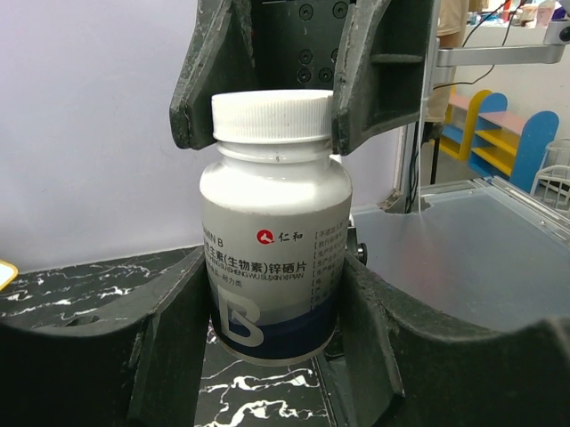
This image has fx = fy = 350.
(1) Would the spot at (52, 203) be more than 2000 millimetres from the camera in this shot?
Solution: No.
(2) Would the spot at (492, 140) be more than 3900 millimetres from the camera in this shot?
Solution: No.
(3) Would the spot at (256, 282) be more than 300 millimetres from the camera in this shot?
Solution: No.
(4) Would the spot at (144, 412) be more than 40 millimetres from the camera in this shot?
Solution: Yes.
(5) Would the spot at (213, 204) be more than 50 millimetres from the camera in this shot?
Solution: Yes.
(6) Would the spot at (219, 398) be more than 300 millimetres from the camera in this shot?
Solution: Yes.
